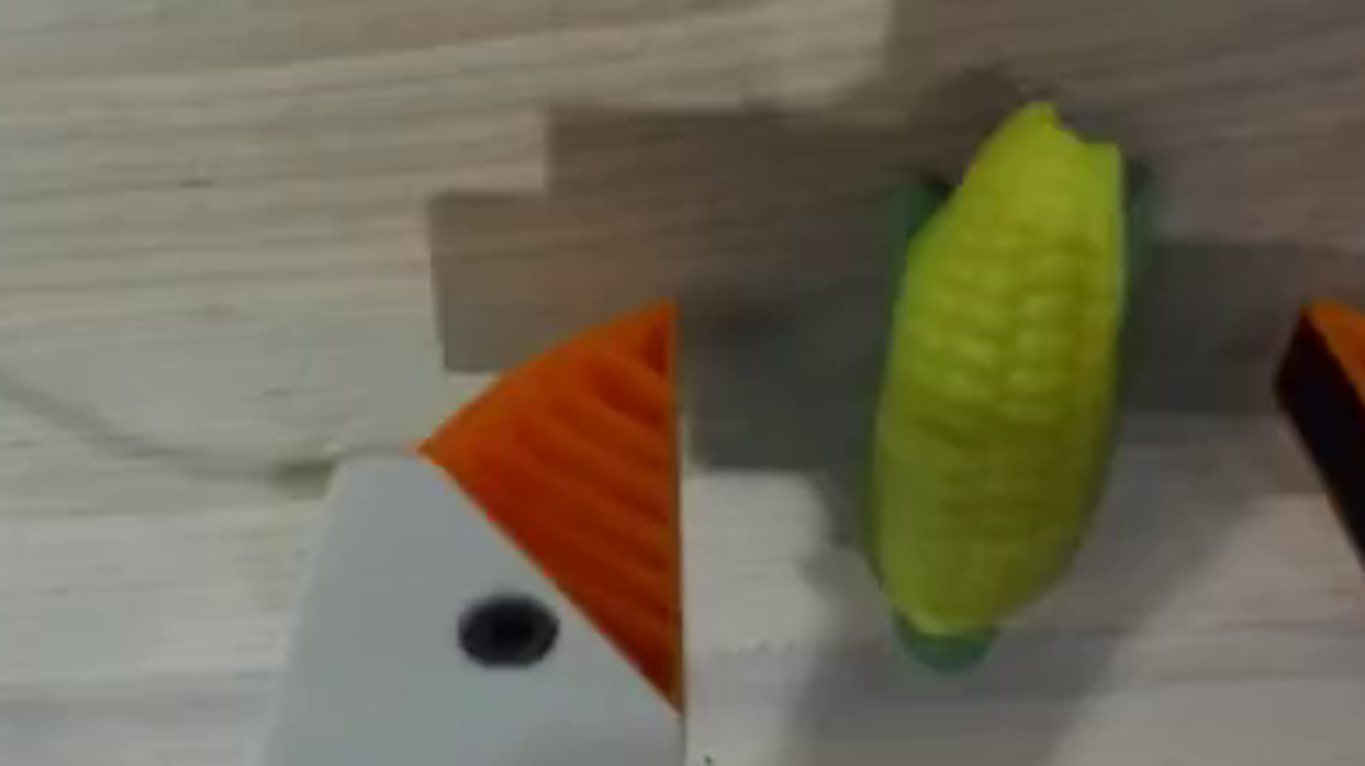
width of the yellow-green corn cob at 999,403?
approximately 3.0 centimeters

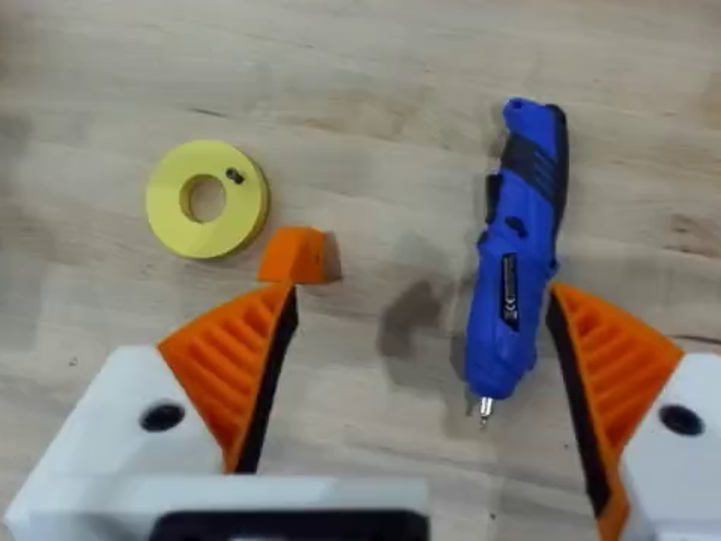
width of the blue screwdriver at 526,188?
approximately 5.2 centimeters

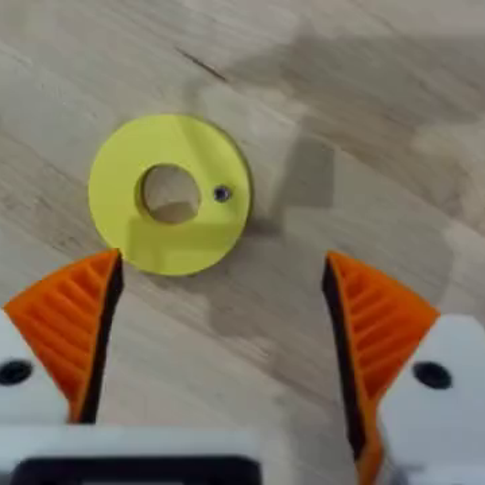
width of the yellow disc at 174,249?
approximately 8.8 centimeters

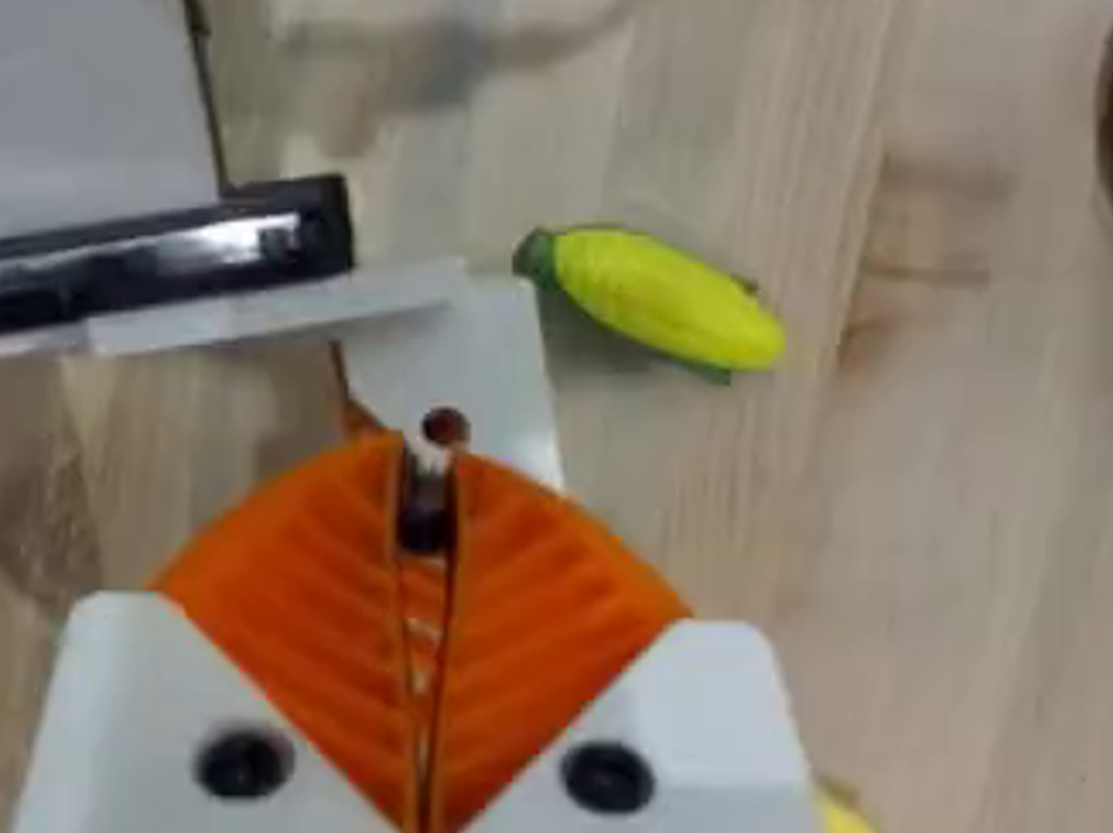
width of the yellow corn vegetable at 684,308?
approximately 3.2 centimeters

